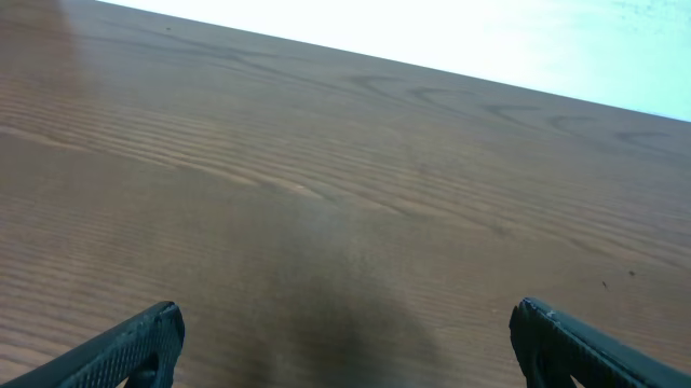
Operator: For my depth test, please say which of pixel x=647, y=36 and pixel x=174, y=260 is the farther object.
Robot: pixel x=647, y=36
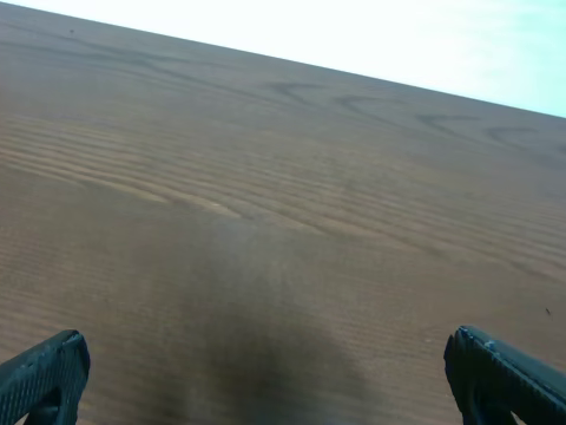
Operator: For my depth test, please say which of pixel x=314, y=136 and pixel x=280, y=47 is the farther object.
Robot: pixel x=280, y=47
